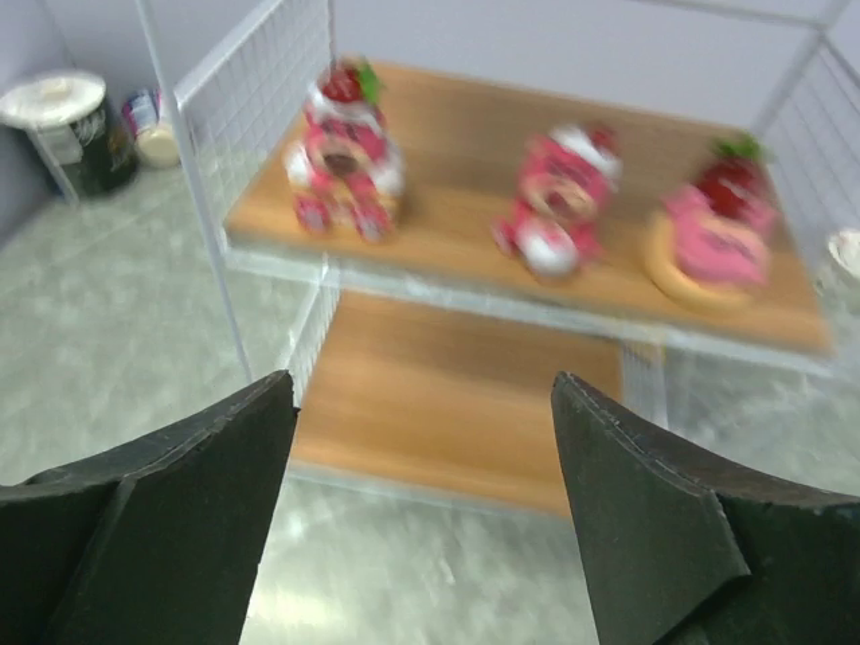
Q: Does a 1.6 cm opening suffice to grasp the pink bear toy at <571, 168> across its width? Reply YES or NO.
A: NO
Q: Verify: width of the strawberry-topped pink toy at <344, 167> > 3.1 cm? Reply YES or NO.
A: YES
Q: Guess the length of the pink bear toy at <571, 168>. Use cm.
A: 6.5 cm
Q: Tell me how far into the scene the strawberry toy at <733, 180> sits, measured from the camera. Use cm.
A: 23.1 cm
Q: How much does the strawberry-topped pink toy at <344, 167> measure along its longest side (cm)?
A: 7.3 cm
